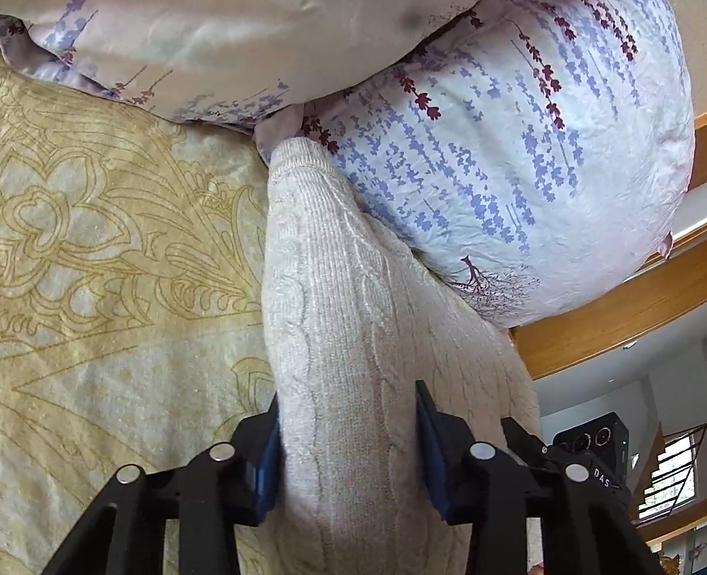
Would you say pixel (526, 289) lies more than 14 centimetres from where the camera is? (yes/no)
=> yes
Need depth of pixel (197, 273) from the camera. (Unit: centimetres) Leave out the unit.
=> 11.4
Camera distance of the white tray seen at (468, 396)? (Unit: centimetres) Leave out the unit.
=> not in the image
